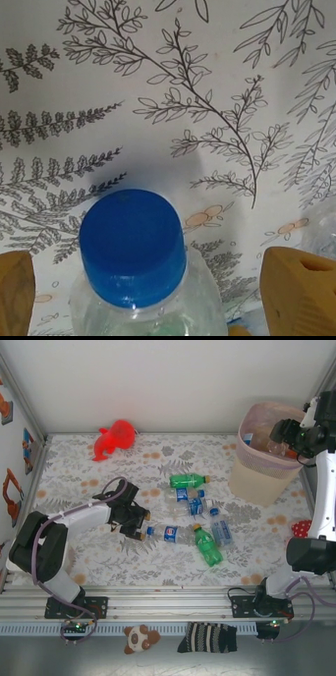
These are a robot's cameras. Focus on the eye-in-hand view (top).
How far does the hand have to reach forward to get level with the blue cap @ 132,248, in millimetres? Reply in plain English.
The forward distance from the fingertips along the gripper's axis to the blue cap @ 132,248 is 11 mm.
